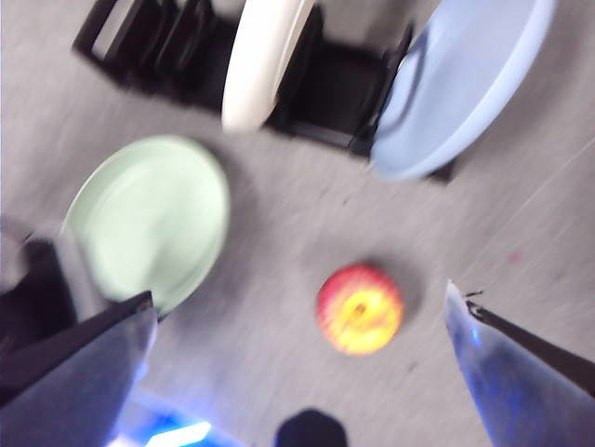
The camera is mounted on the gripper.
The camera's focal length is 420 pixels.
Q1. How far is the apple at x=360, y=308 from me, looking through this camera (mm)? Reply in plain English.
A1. The camera sees the apple at x=360, y=308 at a depth of 329 millimetres.

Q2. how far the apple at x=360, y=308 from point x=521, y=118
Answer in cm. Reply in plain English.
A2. Measured point to point, the apple at x=360, y=308 and point x=521, y=118 are 24.2 centimetres apart.

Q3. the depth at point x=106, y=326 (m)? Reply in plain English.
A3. Point x=106, y=326 is at a depth of 0.085 metres.

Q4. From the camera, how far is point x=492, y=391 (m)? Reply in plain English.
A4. From where the picture was taken, point x=492, y=391 is about 0.088 metres away.

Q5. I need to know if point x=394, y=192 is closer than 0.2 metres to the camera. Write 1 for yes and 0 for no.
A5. 0

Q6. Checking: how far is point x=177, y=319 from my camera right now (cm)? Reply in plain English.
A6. Along the camera's viewing axis, point x=177, y=319 is 42.2 centimetres out.

